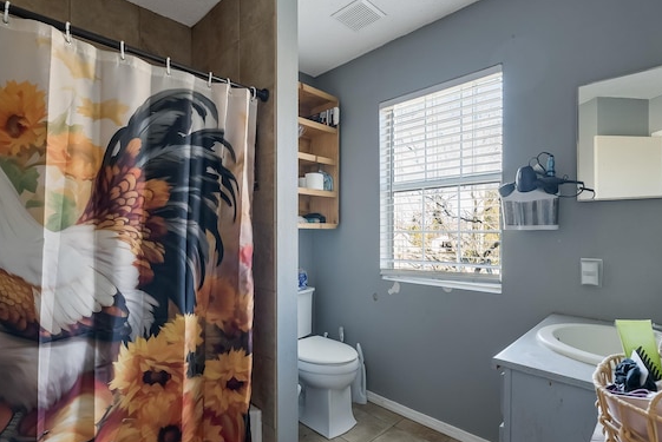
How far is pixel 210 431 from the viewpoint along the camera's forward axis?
54.1 inches

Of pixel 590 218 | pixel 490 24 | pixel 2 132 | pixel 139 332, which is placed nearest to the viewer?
pixel 2 132

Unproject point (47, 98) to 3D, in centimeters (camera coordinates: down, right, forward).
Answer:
(-36, -83, 103)

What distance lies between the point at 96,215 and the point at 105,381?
1.80ft

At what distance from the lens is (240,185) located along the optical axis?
1.42 metres

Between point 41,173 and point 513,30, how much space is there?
2.12 meters

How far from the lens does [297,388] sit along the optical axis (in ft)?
5.12

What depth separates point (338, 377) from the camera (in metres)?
1.96

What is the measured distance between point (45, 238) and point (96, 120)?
406mm

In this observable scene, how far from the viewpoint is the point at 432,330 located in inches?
80.8

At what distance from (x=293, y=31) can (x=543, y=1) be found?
1242mm

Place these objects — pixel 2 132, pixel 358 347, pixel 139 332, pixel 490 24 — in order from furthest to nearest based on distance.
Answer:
pixel 358 347
pixel 490 24
pixel 139 332
pixel 2 132

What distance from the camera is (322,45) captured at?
2.36 metres

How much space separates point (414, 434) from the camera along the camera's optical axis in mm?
1991

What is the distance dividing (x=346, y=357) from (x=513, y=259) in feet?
3.55

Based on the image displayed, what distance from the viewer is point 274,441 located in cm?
147

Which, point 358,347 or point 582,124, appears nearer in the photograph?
point 582,124

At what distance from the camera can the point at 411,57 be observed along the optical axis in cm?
220

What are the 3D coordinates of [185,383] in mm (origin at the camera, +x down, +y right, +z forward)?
(612, -544, 1295)

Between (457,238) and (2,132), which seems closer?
(2,132)

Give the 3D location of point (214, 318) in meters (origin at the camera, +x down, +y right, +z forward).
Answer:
(0.40, -0.48, 1.41)

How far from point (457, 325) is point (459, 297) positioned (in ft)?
0.54
